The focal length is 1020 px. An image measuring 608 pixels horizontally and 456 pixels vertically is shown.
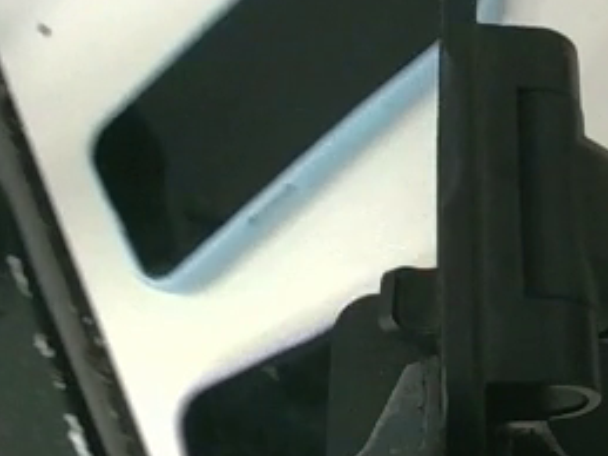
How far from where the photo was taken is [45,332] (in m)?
0.382

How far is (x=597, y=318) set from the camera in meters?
0.115

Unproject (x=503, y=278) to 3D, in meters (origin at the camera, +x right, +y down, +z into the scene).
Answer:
(0.021, 0.005, 0.104)

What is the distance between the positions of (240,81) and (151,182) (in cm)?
4.6

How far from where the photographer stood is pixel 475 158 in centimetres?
11.2

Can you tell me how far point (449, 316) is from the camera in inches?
4.02

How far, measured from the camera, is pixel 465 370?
99 millimetres

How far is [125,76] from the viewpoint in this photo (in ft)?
1.285

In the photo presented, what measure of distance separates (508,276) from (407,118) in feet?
0.719

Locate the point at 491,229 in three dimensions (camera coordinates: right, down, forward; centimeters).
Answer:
(2.0, 0.0, 10.6)

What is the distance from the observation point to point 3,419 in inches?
15.00

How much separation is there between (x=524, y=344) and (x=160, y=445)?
258 mm

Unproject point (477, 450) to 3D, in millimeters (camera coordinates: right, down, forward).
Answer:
(18, 23, 103)

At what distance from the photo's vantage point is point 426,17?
1.020 feet

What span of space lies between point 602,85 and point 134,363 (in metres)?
0.181

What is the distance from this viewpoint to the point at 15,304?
39.2 centimetres

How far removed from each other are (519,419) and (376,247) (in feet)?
0.675

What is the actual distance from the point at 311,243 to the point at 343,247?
0.041ft
